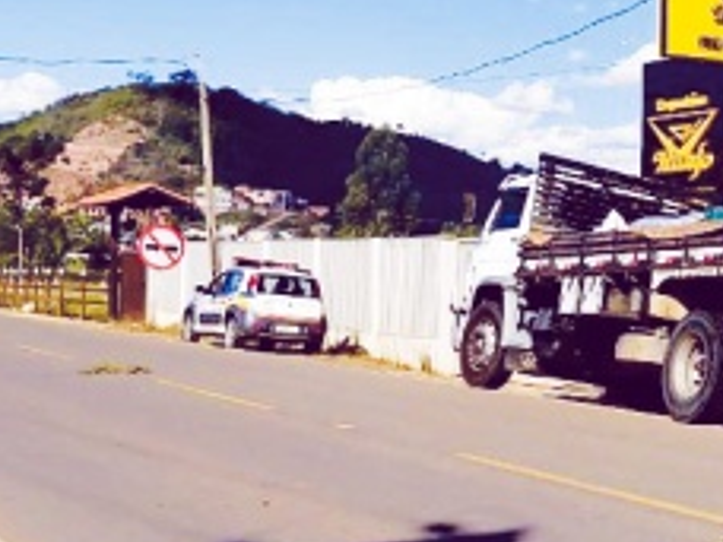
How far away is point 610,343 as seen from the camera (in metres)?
21.1

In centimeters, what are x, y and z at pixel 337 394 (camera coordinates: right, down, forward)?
(-28, 156, 2240)

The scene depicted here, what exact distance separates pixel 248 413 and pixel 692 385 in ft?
15.7

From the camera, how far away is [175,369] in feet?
89.4

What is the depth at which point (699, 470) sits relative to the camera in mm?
13874

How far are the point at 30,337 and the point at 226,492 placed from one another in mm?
25646

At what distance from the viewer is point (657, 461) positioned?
48.1ft

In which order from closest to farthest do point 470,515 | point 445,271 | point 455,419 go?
point 470,515 → point 455,419 → point 445,271

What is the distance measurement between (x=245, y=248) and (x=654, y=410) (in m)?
24.8

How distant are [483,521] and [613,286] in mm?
9929

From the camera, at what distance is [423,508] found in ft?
38.1

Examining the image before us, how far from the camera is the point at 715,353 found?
719 inches

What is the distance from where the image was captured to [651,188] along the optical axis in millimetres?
24050

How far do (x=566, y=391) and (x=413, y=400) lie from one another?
395 cm

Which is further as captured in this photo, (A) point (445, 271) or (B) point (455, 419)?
(A) point (445, 271)

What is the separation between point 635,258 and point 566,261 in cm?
196

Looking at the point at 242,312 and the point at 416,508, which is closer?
the point at 416,508

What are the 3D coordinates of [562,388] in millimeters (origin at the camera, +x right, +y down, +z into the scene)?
(2958, 1738, 25611)

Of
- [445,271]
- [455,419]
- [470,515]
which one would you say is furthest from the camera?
[445,271]

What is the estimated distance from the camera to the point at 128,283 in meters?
51.7

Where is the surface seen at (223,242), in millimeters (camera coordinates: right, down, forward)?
(-3638, -776, 48499)

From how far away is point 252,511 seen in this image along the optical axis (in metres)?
11.6
